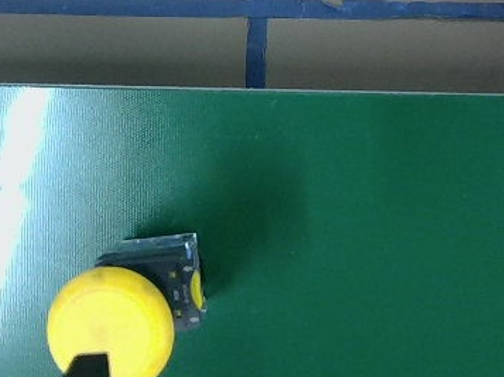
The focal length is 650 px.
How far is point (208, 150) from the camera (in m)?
0.26
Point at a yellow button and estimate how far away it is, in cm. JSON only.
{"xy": [110, 311], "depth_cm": 22.4}
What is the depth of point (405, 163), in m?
0.26
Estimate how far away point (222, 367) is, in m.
0.26
